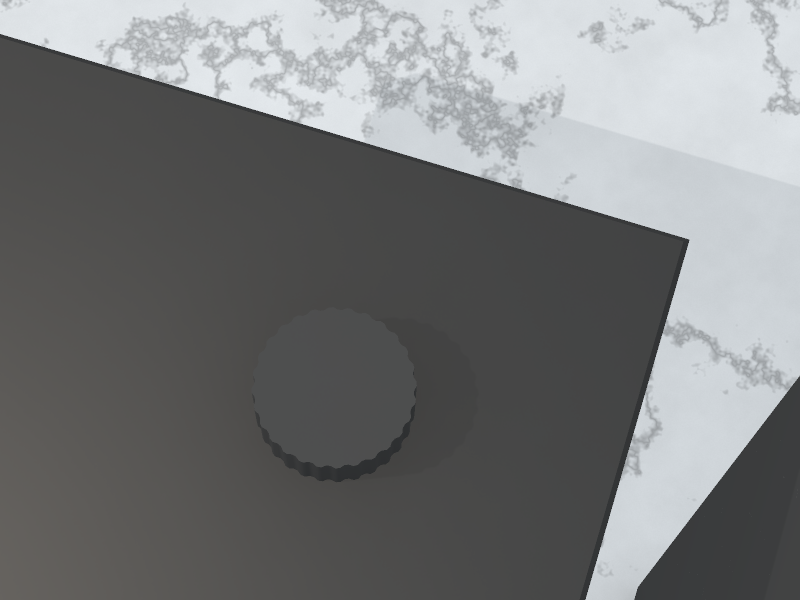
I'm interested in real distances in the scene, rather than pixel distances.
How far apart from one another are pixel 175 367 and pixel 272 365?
0.139ft

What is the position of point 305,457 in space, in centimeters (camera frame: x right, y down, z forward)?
(-3.1, 5.2, 79.0)

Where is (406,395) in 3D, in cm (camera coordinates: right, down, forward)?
(0.2, 3.2, 79.6)

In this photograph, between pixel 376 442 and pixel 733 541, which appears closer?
pixel 376 442

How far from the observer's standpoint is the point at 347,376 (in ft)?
2.616

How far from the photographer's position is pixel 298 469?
809 mm

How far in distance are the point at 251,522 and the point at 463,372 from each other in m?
0.088

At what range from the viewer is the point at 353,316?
2.634ft

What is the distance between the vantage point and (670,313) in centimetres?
163.1

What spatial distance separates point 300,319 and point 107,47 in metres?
0.907

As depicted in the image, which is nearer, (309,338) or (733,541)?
(309,338)

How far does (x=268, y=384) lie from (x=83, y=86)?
13.4 centimetres

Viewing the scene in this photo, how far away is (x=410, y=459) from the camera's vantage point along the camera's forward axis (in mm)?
816

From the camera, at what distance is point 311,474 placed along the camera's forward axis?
0.810 meters

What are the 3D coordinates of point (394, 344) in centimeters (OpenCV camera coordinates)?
(-0.2, 1.5, 80.0)

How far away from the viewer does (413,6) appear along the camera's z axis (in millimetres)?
1686

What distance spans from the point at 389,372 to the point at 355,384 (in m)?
0.012

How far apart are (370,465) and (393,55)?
90.4cm

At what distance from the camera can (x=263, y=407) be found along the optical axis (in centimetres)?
79.4

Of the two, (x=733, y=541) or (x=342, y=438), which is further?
(x=733, y=541)

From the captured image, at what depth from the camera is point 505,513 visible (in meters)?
0.811
